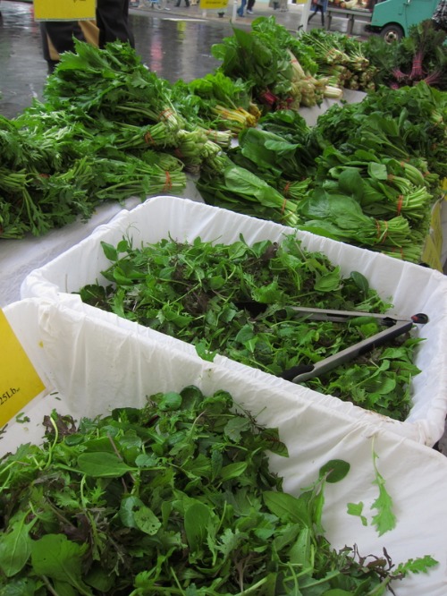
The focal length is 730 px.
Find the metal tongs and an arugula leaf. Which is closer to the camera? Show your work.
Metal tongs: at (349, 352), depth ≈ 97.7 cm
Arugula leaf: at (383, 504), depth ≈ 82.6 cm
Depths: 82.6 < 97.7
Answer: arugula leaf
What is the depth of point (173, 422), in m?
0.837
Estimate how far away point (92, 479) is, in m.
0.770
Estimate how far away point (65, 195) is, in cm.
118.5
